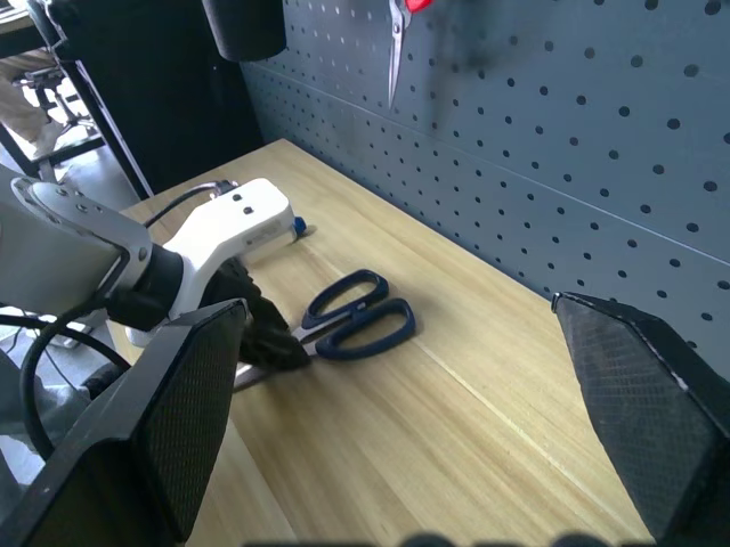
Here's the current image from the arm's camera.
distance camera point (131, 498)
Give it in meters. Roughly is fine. 0.06
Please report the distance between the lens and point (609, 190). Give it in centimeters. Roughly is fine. 26
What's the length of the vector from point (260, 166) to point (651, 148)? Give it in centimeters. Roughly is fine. 47
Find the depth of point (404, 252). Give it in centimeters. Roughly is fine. 42
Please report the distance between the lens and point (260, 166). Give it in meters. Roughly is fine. 0.60
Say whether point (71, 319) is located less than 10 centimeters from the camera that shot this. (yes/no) no
